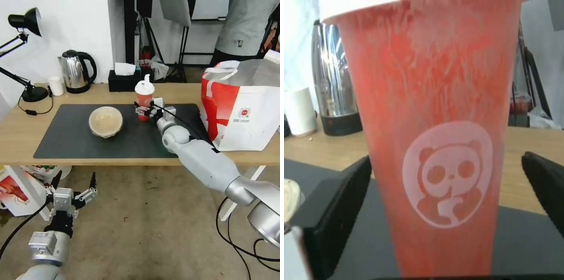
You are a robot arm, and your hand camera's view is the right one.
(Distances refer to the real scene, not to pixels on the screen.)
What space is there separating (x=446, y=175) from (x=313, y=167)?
39.8 centimetres

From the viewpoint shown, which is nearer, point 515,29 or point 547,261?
point 515,29

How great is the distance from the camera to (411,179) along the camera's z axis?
0.244ft

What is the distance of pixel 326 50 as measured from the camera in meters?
0.479

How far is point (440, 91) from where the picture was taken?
0.061 m

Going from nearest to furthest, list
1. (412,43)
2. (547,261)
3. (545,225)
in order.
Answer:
(412,43) → (547,261) → (545,225)

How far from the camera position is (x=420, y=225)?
8.2 cm

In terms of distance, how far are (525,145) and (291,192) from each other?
0.386 metres

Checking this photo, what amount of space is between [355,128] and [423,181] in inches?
19.54

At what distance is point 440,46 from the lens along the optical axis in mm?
56

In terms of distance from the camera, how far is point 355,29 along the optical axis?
0.203 feet

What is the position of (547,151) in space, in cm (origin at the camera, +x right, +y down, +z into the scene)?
(23.3, 1.7, 34.4)

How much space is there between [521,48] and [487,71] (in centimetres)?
237.4

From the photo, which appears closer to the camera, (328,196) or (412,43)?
(412,43)

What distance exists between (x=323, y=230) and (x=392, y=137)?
3.8 cm

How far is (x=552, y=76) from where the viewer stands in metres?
2.138

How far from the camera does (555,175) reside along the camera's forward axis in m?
0.093

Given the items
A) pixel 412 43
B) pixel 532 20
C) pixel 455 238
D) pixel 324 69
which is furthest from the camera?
pixel 532 20

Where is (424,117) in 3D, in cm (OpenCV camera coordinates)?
(0.0, -0.6, 6.4)

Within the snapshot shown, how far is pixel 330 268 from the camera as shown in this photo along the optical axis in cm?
7.8

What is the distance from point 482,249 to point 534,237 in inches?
5.72

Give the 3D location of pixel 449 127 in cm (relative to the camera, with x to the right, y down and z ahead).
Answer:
(0.9, -0.3, 6.6)
